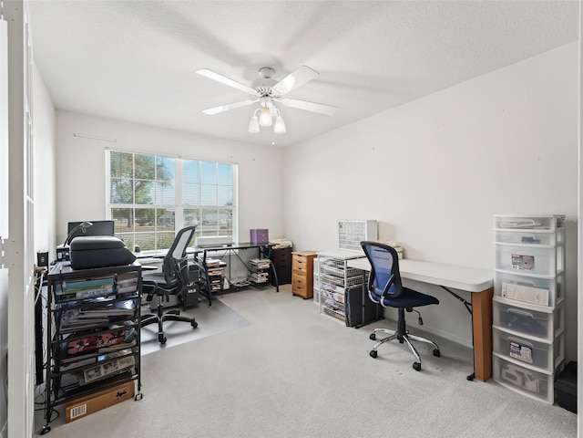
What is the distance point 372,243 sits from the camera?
2.47m

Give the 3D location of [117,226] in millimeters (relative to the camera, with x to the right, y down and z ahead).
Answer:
(-2458, 110, 3855)

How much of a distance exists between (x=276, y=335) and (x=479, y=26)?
10.2 ft

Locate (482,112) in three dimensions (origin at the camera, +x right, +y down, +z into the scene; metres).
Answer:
(1.80, -1.00, 2.56)

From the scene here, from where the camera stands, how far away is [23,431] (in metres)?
1.15

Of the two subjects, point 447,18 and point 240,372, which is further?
point 240,372

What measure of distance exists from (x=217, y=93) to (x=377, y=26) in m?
1.72

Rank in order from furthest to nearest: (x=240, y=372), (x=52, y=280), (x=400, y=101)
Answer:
(x=400, y=101)
(x=240, y=372)
(x=52, y=280)

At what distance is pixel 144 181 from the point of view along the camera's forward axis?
4051mm

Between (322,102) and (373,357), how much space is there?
8.87 feet

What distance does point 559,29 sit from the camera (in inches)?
75.2

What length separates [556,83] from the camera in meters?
2.14

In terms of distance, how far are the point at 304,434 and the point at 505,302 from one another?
1.70m

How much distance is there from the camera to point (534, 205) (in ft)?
7.42

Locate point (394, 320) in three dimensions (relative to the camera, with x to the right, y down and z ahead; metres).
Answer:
(1.25, 1.23, 3.29)

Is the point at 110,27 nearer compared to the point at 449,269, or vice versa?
the point at 110,27

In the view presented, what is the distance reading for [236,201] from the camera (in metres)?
4.93

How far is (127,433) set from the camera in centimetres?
158

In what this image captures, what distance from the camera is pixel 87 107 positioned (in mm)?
3270

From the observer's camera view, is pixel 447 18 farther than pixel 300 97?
No

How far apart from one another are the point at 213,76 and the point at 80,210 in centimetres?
281

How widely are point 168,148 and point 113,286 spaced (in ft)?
9.49

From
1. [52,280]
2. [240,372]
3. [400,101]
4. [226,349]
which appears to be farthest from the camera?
[400,101]
